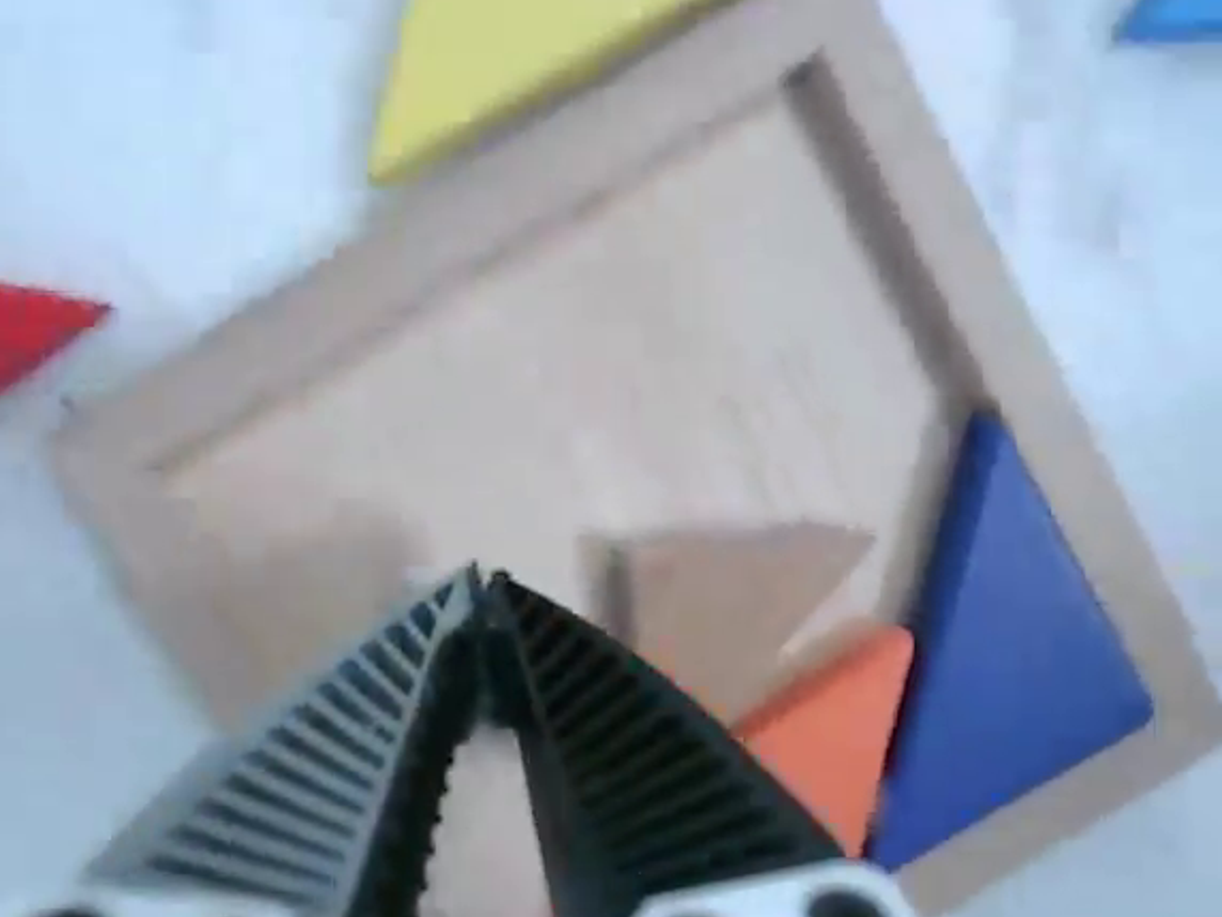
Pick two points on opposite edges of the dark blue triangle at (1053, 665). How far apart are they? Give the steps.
Real size ≈ 3.1 cm
Edge pixels: (914, 637), (1144, 684)
Size in pixels = √((1144 - 914)² + (684 - 637)²) = 235 px
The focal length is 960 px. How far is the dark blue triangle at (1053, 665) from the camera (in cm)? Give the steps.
Depth = focal length × real size / size in pixels = 960 × 3.1 / 235 = 12.7 cm
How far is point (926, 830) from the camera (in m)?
0.136
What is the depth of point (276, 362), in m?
0.126
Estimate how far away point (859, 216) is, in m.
0.134
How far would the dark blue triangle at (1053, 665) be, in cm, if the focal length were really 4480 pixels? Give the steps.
Depth = focal length × real size / size in pixels = 4480 × 3.1 / 235 = 59.1 cm
